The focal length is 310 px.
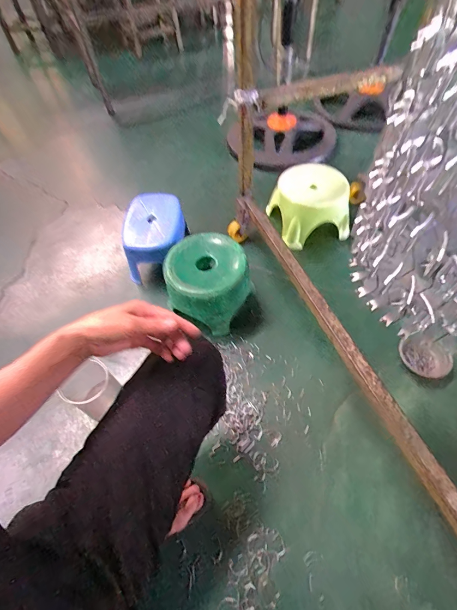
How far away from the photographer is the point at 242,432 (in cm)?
70.1

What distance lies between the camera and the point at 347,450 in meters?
0.669

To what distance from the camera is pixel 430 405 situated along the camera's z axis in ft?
2.326

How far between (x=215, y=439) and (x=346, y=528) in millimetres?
302

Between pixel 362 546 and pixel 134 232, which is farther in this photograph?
pixel 134 232

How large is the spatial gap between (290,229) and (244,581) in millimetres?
867

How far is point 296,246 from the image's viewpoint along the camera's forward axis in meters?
1.028

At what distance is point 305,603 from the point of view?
55.0 cm

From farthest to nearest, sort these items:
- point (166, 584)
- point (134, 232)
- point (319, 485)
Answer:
point (134, 232)
point (319, 485)
point (166, 584)

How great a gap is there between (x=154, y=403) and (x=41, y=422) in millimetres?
367

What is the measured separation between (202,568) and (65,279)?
0.823 meters

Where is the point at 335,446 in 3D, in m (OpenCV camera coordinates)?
(0.230, 0.303, 0.673)

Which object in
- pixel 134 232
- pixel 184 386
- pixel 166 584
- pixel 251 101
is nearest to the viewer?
pixel 184 386

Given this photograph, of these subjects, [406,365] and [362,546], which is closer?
[362,546]

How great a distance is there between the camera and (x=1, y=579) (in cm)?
38.1

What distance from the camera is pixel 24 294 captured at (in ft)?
3.119

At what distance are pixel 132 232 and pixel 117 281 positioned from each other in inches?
6.48

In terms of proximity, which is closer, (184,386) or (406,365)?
(184,386)

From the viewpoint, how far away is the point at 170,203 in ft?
3.153

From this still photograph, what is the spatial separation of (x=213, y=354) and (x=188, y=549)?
40.0cm

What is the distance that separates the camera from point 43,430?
67.6 cm

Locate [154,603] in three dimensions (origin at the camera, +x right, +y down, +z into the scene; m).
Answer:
(-0.128, 0.514, 0.542)

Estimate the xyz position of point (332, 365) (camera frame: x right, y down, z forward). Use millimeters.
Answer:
(264, 154, 795)
